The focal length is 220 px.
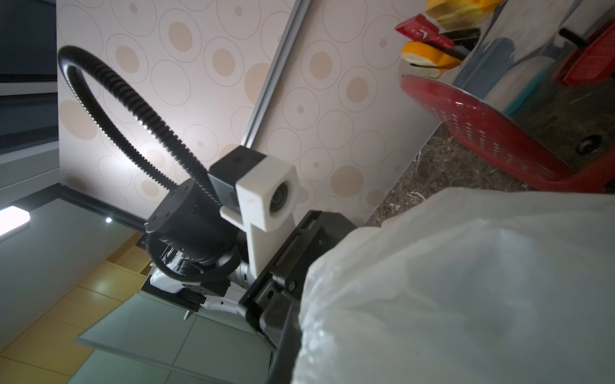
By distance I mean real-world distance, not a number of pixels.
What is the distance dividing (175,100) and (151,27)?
158mm

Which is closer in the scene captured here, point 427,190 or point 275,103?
point 427,190

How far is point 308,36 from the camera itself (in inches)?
20.75

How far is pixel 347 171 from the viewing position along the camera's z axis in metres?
0.666

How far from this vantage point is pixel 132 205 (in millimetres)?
738

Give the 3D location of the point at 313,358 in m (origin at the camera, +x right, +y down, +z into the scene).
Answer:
(0.002, 0.045, 0.062)

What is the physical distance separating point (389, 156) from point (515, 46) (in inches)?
17.75

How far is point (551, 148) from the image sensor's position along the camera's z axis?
8.51 inches

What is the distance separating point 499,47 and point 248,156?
0.253 meters

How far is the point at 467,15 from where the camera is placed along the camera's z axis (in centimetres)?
24.5

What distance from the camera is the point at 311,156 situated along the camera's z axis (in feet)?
2.145

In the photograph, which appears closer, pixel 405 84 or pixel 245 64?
pixel 405 84

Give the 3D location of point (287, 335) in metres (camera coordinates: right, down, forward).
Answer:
(-0.006, 0.045, 0.071)

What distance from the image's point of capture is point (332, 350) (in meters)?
0.073

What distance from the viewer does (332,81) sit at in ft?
1.857

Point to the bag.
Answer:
[466, 282]

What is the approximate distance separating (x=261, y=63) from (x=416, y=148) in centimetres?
48.1

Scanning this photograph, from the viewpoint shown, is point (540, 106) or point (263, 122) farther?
point (263, 122)
